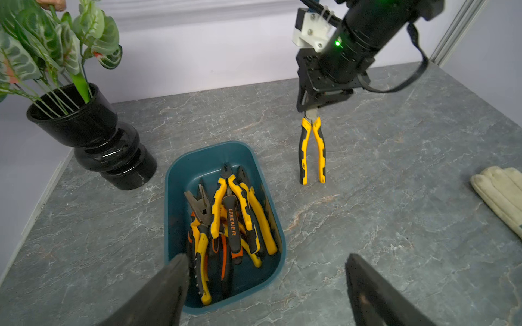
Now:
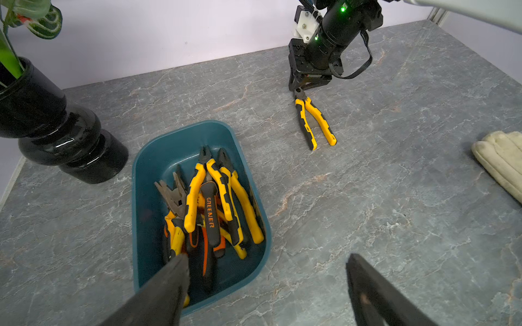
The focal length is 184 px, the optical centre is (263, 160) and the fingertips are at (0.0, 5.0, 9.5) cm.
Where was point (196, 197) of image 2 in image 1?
[219, 208]
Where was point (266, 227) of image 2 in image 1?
[282, 239]
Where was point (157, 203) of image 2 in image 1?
[182, 211]
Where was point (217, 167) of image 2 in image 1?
[237, 182]
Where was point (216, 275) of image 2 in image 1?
[233, 280]
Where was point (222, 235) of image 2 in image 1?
[241, 243]
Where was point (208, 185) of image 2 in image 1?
[230, 198]
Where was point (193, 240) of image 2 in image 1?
[215, 246]
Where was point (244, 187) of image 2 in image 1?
[260, 202]
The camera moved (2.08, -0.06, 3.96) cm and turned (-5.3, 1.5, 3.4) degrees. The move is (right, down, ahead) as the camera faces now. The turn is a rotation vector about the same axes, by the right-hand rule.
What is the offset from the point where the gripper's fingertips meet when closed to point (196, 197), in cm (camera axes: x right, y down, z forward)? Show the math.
In image 1: (219, 208)
Lens distortion: small
Without the rotation = (219, 208) rotated by (5.3, -1.5, -3.4) degrees = (217, 193)
Disparity in x = 217 - 196 = 21 px
Pixels from centre = 217 - 263 = -46 px
Depth = (focal length · move right - pixels from centre · move ahead) / disparity = (184 · 2.08 - (-46) · 3.96) / 21 = (382.72 - (-182.16)) / 21 = 564.88 / 21 = 26.9 cm
Right of the camera ≈ -9.9 cm
Down from the camera ≈ 5.1 cm
From the fingertips = (right, down, depth) - fingertips = (-9.9, 5.1, 26.9) - (0.0, 5.0, 9.5) = (-9.9, 0.1, 17.4) cm
Between the fingers? no
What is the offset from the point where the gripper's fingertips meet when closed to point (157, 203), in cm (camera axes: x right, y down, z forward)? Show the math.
In image 1: (182, 211)
Lens distortion: small
Without the rotation = (182, 211) rotated by (5.3, -1.5, -3.4) degrees = (181, 198)
Disparity in x = 181 - 157 = 24 px
Pixels from centre = 181 - 263 = -82 px
Depth = (focal length · move right - pixels from centre · move ahead) / disparity = (184 · 2.08 - (-82) · 3.96) / 24 = (382.72 - (-324.72)) / 24 = 707.44 / 24 = 29.5 cm
Right of the camera ≈ -17.0 cm
Down from the camera ≈ 6.6 cm
From the fingertips = (right, down, depth) - fingertips = (-17.0, 6.6, 29.5) - (0.0, 5.0, 9.5) = (-17.0, 1.6, 20.0) cm
Between the fingers? no
